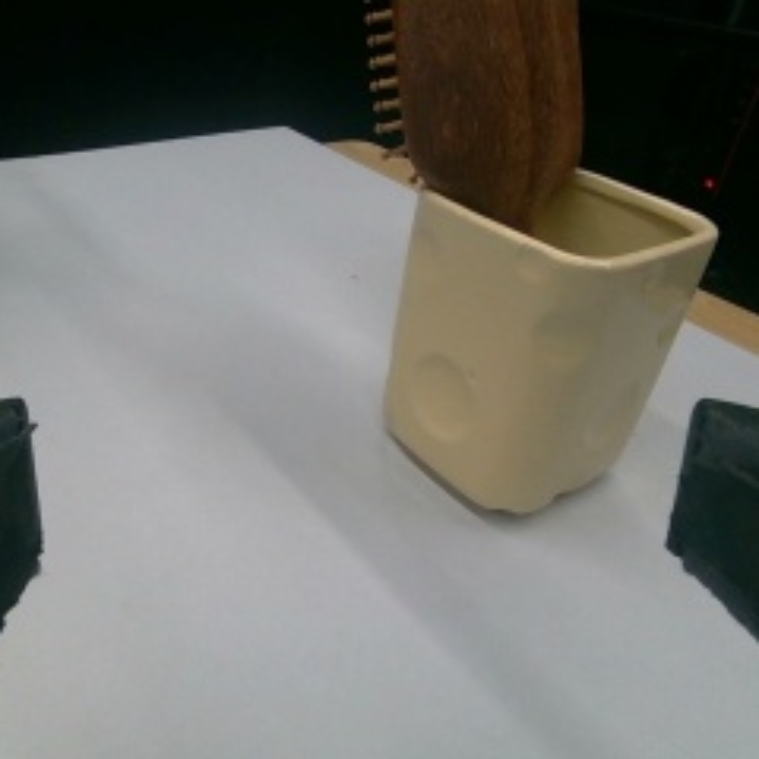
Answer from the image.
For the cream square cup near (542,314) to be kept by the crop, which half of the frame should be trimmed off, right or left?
left
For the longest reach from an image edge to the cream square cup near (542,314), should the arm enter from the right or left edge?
left
